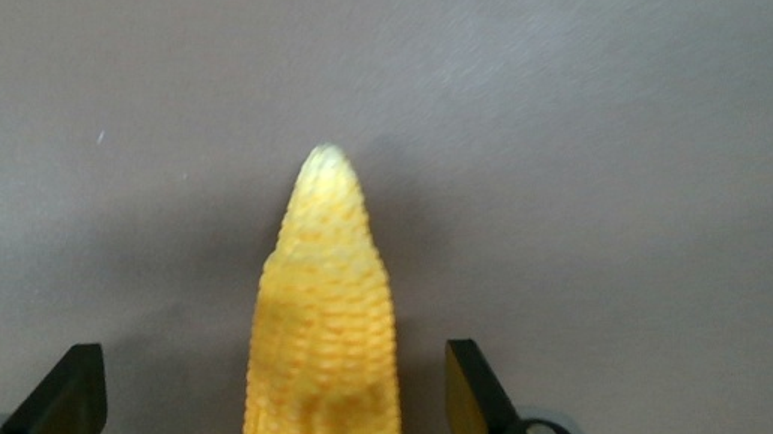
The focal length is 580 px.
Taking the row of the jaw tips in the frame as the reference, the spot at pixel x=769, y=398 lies below it.
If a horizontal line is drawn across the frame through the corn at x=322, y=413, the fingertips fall above it.
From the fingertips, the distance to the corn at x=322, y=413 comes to 21 mm.
